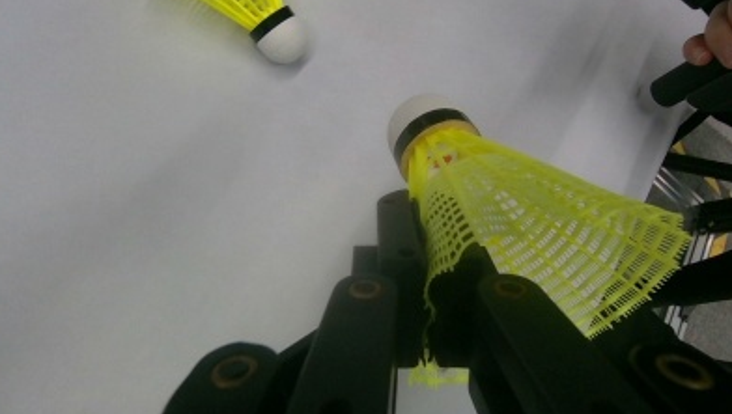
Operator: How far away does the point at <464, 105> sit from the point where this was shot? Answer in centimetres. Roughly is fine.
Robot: 26 centimetres
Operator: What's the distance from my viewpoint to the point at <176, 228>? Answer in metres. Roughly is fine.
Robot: 0.19 metres
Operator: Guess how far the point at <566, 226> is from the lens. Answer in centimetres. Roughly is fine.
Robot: 9 centimetres
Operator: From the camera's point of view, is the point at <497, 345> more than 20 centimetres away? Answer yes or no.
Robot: no
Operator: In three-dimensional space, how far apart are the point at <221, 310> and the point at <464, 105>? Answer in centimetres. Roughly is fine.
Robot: 19 centimetres
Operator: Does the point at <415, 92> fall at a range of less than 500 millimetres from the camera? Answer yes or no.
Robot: yes
